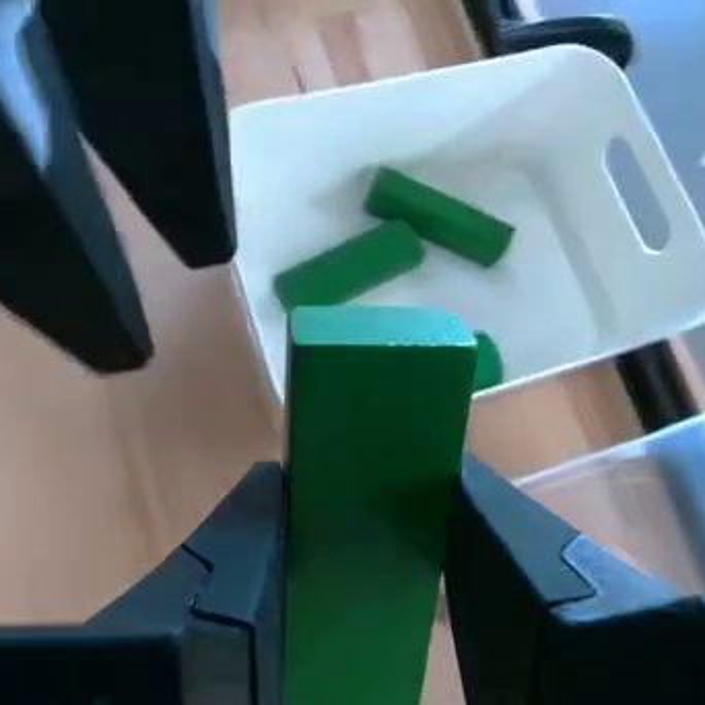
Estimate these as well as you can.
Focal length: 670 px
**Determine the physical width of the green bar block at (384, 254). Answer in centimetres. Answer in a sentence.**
The green bar block at (384, 254) has a width of 2.6 centimetres.

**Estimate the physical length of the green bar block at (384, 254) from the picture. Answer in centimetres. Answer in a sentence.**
The length of the green bar block at (384, 254) is about 7.7 centimetres.

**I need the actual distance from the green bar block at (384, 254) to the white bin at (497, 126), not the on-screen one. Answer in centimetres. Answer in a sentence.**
A straight line from the green bar block at (384, 254) to the white bin at (497, 126) would be 9.7 centimetres long.

